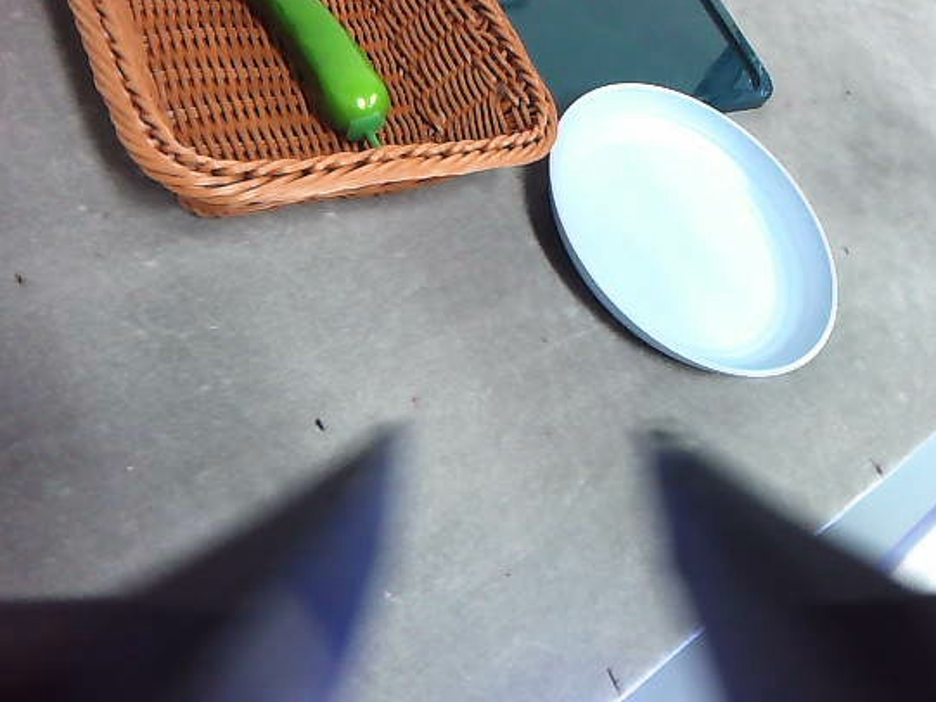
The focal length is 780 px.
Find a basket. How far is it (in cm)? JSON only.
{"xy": [168, 158], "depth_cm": 27.6}
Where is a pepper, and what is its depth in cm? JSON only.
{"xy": [272, 2], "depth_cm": 37.2}
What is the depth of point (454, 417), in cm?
34.9
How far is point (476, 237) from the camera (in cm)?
40.5
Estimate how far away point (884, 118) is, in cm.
67.2
